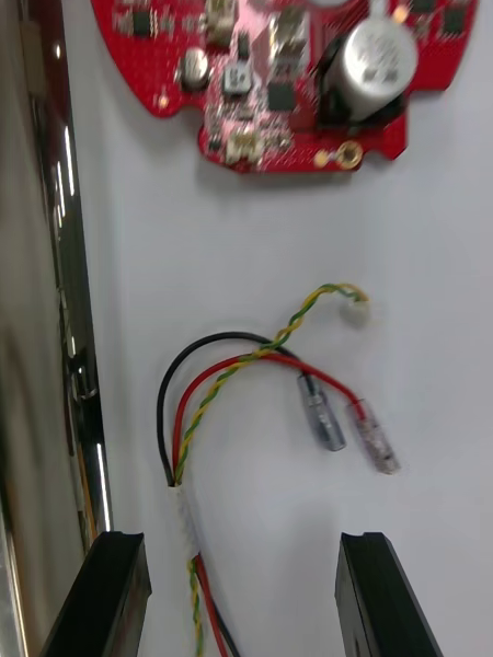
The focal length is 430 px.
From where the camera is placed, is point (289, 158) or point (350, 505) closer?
point (289, 158)

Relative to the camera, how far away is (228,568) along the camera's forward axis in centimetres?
13.4

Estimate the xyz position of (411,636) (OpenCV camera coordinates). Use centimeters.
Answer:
(2.8, 5.3, 7.3)

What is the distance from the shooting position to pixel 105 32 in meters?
0.096

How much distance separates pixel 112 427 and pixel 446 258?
106mm

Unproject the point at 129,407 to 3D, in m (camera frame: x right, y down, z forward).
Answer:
(-0.035, 0.024, 0.127)

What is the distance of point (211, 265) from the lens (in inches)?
4.69

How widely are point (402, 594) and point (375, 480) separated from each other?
0.152ft

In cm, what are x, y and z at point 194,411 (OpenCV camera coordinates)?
(-1.5, 2.4, 12.6)

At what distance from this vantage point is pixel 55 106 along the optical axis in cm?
11.0

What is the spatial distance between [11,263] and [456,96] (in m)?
0.117

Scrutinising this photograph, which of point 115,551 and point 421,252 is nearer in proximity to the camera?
point 115,551

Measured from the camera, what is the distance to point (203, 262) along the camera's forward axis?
119 millimetres

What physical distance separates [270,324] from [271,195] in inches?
1.37

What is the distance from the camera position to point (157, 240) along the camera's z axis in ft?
0.390

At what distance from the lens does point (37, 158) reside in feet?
0.350

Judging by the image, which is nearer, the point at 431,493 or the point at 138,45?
the point at 138,45

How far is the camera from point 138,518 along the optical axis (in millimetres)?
133

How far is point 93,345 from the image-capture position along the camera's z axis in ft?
0.411

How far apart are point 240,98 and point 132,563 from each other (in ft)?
0.350
